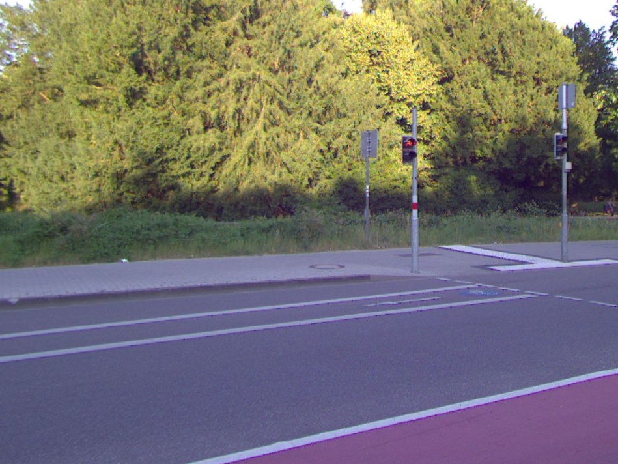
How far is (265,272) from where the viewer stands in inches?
484

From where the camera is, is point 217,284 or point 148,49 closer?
point 217,284

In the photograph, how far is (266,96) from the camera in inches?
1355

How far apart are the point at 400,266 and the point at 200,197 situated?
2479 centimetres

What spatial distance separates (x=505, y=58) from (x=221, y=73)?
55.6 ft

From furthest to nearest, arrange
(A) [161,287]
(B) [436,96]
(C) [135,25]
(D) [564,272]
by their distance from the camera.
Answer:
(B) [436,96]
(C) [135,25]
(D) [564,272]
(A) [161,287]

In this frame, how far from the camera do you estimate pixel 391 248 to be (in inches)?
684

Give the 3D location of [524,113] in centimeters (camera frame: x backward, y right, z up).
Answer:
(-3604, 1262, 666)

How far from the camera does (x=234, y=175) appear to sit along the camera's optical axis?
1529 inches

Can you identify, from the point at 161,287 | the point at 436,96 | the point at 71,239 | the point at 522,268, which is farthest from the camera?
the point at 436,96

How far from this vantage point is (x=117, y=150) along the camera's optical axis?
3213cm

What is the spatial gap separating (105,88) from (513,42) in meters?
23.5

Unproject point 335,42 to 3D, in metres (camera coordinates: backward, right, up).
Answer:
(-37.98, 1.60, 10.97)

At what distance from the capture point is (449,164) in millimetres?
38301

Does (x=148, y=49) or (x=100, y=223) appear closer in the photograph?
(x=100, y=223)

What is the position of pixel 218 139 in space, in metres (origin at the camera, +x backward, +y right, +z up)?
(-35.97, -4.92, 4.96)

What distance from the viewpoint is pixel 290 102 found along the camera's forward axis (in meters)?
35.6

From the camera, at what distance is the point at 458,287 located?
1066 cm

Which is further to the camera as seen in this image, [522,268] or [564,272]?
[522,268]

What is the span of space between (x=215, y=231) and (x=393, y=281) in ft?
24.3

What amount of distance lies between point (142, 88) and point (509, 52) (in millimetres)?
21084

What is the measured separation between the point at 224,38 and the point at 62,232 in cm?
2753

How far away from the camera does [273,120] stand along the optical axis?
1421 inches
